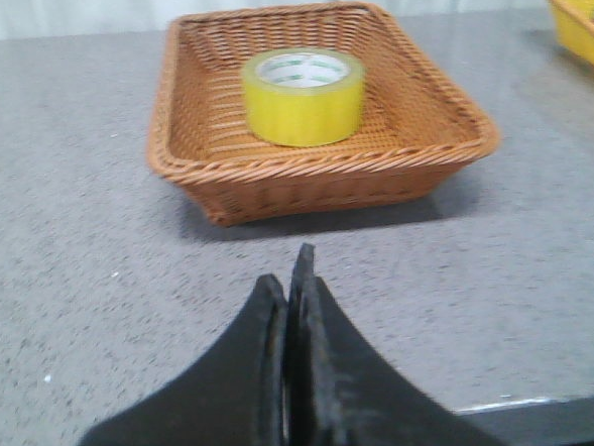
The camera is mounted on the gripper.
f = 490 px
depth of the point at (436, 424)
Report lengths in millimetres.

62 millimetres

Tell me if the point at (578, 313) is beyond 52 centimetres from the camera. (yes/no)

no

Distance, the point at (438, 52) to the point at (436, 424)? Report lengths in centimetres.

63.9 centimetres

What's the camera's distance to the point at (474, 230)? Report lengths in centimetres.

35.6 centimetres

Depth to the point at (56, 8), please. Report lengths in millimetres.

681 millimetres

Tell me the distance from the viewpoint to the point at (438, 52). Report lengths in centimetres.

63.0 centimetres

